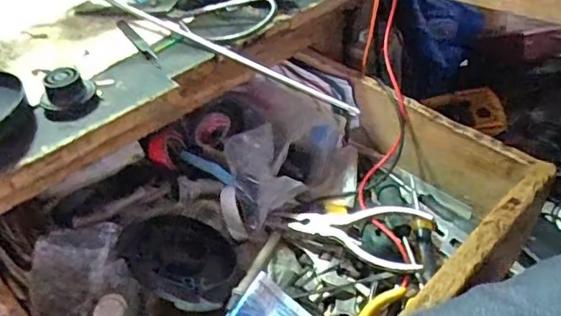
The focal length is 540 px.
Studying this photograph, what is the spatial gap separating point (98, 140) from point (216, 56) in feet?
0.405

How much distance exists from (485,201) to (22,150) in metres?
0.407

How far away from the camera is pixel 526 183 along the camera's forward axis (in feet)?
1.461

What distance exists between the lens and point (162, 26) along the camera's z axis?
0.481 m

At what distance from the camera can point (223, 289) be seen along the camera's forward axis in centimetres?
44.0

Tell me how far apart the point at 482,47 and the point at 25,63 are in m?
0.739

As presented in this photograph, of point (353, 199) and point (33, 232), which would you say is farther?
point (353, 199)

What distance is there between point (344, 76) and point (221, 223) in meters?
0.199

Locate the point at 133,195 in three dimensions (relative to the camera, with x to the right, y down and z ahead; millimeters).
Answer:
(-133, 34, 489)

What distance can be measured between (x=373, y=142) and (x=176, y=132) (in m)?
0.213

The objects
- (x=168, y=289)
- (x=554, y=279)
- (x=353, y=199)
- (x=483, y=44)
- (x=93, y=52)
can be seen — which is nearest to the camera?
(x=554, y=279)

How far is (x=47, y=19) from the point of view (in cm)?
51.0

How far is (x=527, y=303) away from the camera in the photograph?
301 millimetres

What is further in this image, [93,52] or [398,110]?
[398,110]

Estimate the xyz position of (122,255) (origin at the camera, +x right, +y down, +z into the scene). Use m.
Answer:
(-0.127, 0.079, 0.438)

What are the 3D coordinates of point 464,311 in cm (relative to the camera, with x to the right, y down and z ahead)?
(10.0, 8.3, 29.7)

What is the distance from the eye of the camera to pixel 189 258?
44.9 cm

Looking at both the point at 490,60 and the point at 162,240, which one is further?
the point at 490,60

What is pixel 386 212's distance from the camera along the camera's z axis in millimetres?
492

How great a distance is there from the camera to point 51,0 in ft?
1.676

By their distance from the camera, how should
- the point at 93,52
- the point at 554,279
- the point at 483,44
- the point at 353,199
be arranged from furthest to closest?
1. the point at 483,44
2. the point at 353,199
3. the point at 93,52
4. the point at 554,279

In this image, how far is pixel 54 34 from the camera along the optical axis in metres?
0.494

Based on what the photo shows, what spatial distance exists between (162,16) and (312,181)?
0.221 metres
